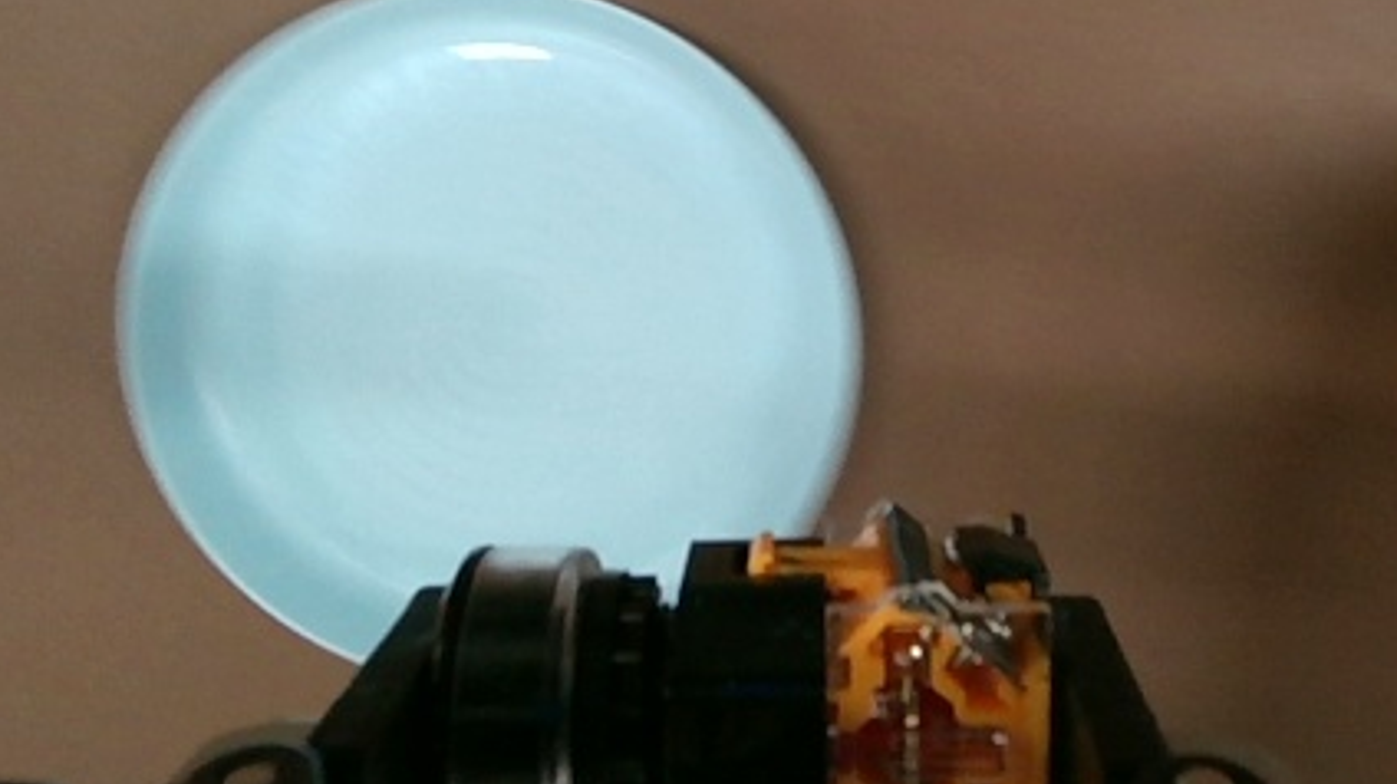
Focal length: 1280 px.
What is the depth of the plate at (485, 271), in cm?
32.9
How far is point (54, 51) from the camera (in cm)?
33.0
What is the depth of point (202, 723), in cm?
35.6
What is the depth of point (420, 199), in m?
0.33
